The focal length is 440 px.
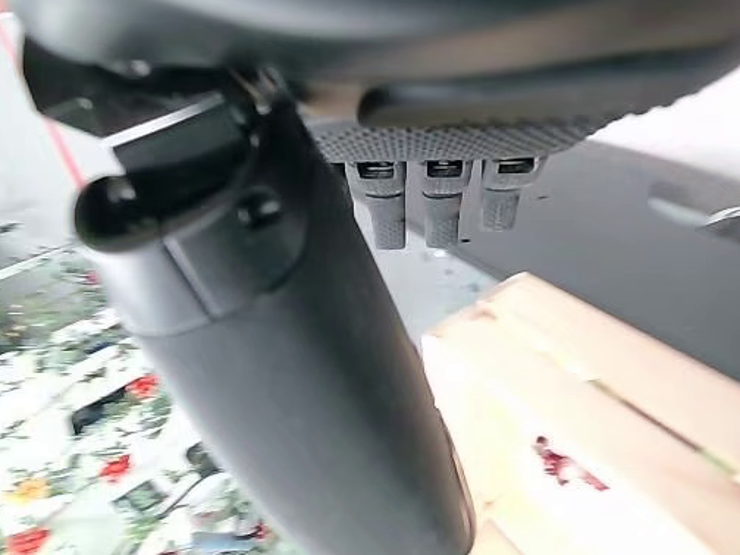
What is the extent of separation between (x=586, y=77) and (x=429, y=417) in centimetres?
5.8

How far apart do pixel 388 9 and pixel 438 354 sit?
40.0 centimetres

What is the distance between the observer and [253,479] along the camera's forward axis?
6.9 cm

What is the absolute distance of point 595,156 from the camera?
706 mm

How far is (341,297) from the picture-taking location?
2.52 inches

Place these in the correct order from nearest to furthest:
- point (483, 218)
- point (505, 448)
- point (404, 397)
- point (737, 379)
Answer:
point (404, 397) < point (483, 218) < point (737, 379) < point (505, 448)

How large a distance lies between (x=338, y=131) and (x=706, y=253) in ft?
1.848

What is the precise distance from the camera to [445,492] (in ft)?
0.266

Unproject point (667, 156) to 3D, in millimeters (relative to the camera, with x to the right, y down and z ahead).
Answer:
(438, -179, 647)

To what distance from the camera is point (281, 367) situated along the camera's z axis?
0.061 m

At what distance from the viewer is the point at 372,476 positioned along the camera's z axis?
7.0 centimetres

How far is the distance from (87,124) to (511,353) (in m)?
0.411

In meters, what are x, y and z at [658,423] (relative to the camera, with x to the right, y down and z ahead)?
(0.242, 0.123, 0.361)

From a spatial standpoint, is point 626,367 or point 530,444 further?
point 530,444

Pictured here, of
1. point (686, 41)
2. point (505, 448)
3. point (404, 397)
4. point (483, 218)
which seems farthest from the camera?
point (505, 448)

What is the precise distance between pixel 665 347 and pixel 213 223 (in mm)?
471

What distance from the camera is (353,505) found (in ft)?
0.234

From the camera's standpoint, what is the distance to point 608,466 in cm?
34.3

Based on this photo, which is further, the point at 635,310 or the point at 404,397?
the point at 635,310

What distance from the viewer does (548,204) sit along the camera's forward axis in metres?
0.627

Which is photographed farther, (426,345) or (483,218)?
(426,345)

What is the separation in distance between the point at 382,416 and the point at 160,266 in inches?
1.52

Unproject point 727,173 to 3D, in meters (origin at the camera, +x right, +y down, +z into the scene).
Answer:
(0.487, -0.141, 0.592)
